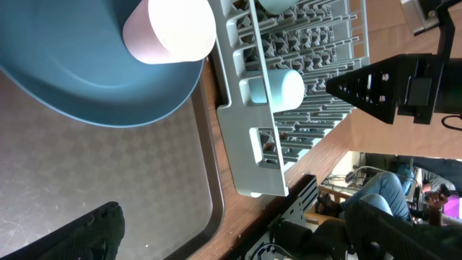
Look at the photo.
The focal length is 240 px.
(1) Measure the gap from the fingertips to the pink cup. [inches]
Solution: 7.0 inches
